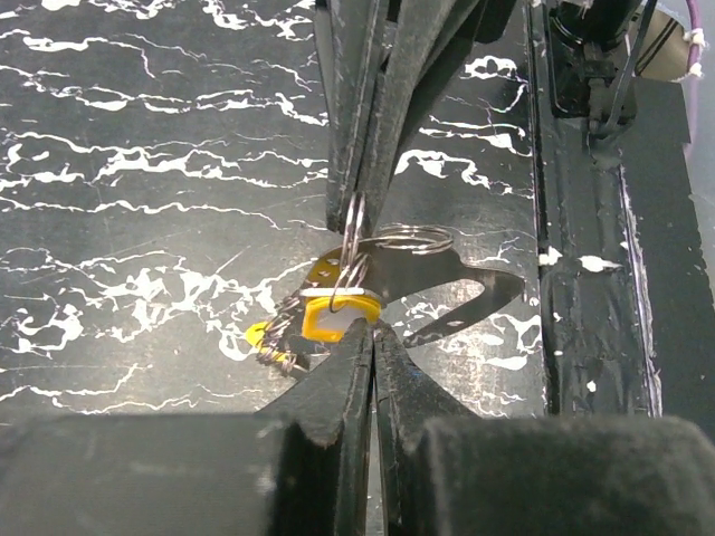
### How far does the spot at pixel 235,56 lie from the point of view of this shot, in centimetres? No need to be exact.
41

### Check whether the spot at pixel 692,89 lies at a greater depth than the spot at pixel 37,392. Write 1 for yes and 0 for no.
1

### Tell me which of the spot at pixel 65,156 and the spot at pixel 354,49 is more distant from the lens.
spot at pixel 65,156

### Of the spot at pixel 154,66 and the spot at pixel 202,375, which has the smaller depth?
spot at pixel 202,375

